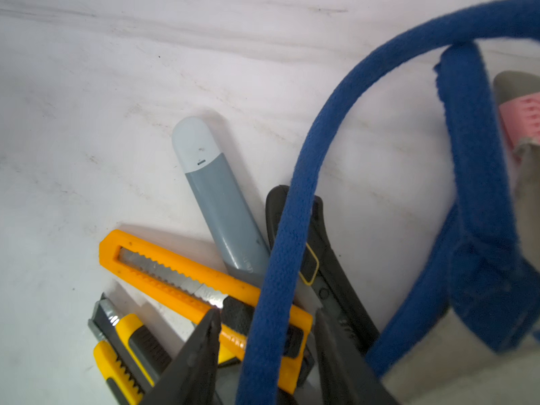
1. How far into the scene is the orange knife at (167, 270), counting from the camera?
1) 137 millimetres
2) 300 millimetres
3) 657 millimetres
1)
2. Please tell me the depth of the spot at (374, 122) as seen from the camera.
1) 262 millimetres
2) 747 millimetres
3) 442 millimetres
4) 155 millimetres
4)
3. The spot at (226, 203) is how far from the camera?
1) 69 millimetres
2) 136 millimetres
2)
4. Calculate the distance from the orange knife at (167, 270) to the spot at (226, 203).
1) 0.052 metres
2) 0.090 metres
1)
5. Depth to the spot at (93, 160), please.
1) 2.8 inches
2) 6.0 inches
2)
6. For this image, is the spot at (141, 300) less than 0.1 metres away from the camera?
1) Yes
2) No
2)
